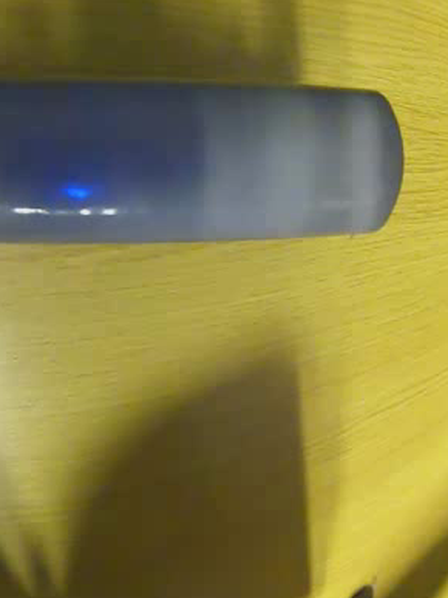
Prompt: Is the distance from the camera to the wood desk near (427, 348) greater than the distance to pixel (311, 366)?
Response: yes

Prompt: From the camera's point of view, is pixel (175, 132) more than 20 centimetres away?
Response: no

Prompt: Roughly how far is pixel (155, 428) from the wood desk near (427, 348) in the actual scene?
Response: 18.3 centimetres

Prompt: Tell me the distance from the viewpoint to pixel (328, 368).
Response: 23.6 centimetres

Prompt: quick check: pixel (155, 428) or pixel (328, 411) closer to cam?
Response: pixel (155, 428)

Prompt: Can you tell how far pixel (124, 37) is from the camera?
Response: 15.4 centimetres

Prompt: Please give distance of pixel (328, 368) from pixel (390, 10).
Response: 18.4 centimetres

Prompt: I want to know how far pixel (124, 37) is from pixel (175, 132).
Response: 8.6 centimetres

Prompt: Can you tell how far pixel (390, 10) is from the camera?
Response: 21.0 centimetres

